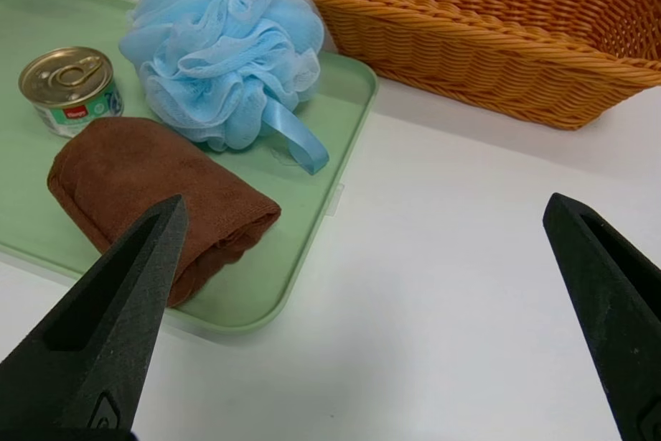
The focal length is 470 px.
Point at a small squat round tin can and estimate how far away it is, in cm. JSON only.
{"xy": [69, 90], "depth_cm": 33.3}
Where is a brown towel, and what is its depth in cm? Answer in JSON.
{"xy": [127, 164], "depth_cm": 27.2}
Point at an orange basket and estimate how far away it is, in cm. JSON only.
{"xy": [538, 44], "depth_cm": 30.9}
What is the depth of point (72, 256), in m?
0.299
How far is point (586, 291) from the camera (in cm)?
9.6
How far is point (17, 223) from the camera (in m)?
0.311
